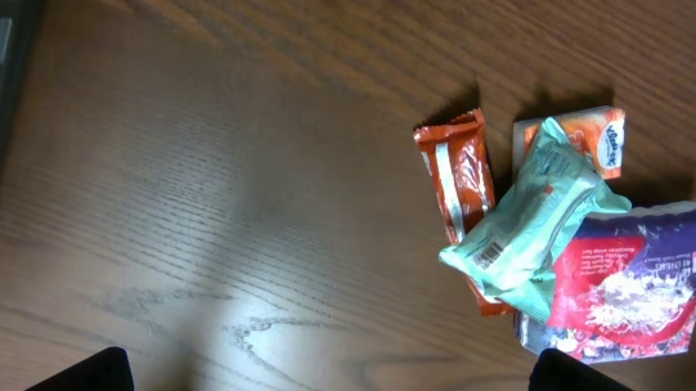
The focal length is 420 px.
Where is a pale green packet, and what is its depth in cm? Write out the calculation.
Pixel: (508, 251)
Opposite edges: (486, 295), (590, 164)
Apparent size = sqrt((590 - 486)**2 + (295 - 164)**2) = 167 px
Real size ~ 11.2 cm
Depth = focal length * real size / apparent size = 420 * 11.2 / 167 = 28.2 cm
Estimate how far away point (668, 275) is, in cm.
30.7
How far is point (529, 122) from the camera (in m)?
0.305
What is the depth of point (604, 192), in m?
0.283
